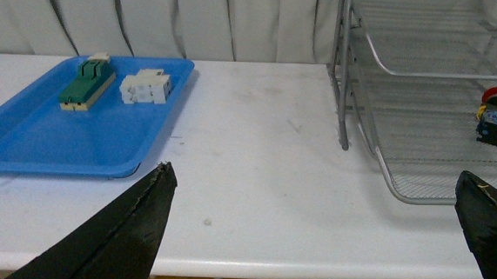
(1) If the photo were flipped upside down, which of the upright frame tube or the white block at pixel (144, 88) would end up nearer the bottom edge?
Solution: the upright frame tube
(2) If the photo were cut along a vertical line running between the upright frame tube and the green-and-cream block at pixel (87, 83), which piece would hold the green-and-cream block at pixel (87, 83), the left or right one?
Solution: left
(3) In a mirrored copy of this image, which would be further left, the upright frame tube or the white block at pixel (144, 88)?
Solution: the upright frame tube
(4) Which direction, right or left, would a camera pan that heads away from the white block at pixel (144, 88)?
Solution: right
